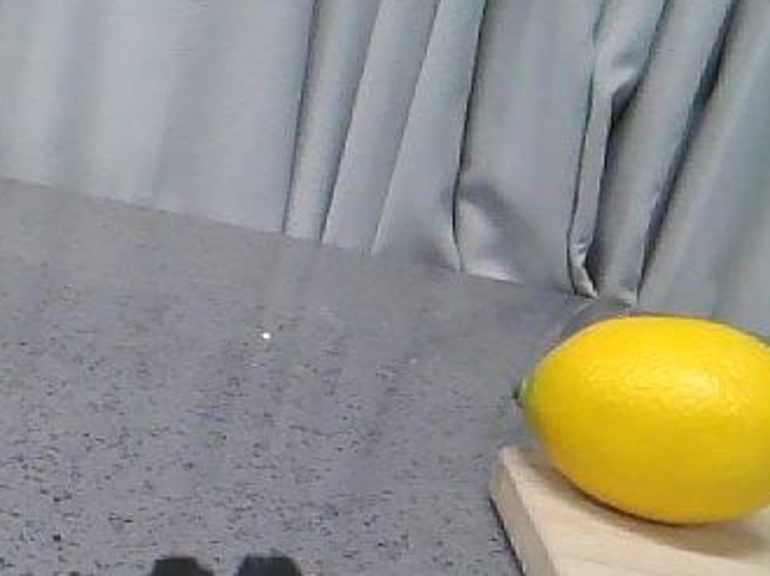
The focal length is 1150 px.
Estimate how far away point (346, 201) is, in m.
0.715
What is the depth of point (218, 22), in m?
0.678
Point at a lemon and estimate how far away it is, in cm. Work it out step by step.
Position in the image: (675, 418)
Endpoints: (608, 320), (738, 514)
Apparent span = sqrt((738 - 608)^2 + (514 - 320)^2) = 234 px
Physical span: about 7.0 cm
Depth = focal length * physical span / apparent span = 1150 * 7.0 / 234 = 34.4 cm
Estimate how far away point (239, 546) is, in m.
0.341
